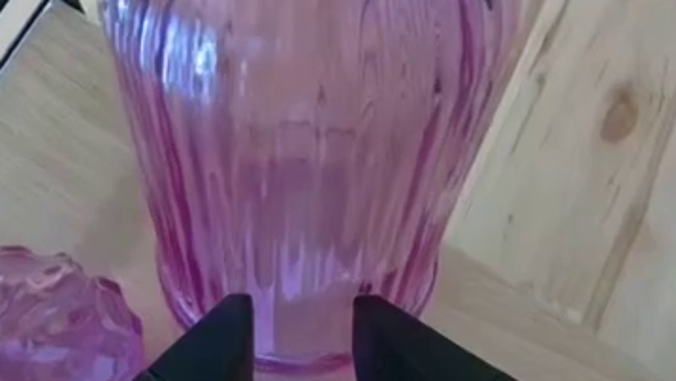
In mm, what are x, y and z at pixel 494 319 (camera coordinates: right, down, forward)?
(43, 36, 177)

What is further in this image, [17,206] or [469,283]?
[469,283]

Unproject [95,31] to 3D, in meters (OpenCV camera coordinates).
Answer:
(-0.068, -0.045, 0.165)

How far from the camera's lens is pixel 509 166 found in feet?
1.12

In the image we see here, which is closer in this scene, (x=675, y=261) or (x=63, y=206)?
(x=63, y=206)

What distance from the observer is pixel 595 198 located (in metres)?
0.35

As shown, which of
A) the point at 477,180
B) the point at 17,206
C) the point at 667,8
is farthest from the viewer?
the point at 667,8

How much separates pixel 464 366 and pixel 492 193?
269mm

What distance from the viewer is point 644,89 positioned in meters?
0.36

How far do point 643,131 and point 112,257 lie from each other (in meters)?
0.31

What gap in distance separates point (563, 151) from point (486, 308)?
0.647 ft

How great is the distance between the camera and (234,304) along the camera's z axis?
9.6cm

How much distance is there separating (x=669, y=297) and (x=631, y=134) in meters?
0.09

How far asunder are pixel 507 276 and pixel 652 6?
0.18 metres

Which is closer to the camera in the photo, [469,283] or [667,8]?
[469,283]

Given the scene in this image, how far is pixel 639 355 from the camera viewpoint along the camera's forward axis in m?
0.34

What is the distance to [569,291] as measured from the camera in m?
0.34

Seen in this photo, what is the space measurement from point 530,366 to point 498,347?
1.0 cm

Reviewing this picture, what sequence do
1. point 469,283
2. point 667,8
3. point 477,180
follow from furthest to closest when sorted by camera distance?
1. point 667,8
2. point 477,180
3. point 469,283

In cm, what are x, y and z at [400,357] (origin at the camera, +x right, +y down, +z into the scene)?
(0.8, 2.2, 8.3)

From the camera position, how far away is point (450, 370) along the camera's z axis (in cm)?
7.7

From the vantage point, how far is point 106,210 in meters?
0.16

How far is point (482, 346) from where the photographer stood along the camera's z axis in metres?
0.17
